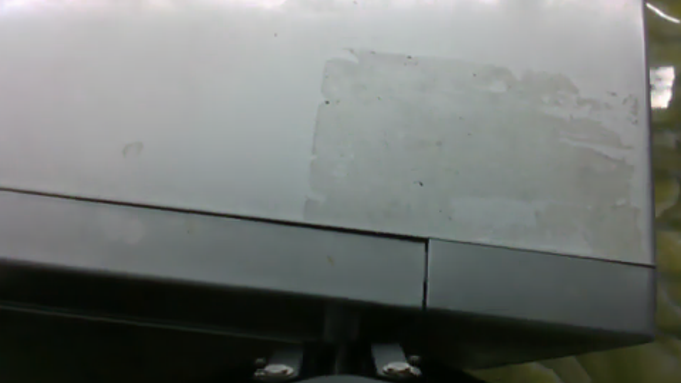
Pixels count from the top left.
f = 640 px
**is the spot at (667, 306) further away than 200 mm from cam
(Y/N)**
Y.

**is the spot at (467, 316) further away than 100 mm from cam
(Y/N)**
Y.

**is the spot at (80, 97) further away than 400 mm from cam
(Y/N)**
N.

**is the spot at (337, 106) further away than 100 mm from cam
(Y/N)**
Y.

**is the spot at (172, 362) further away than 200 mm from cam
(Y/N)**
Y.

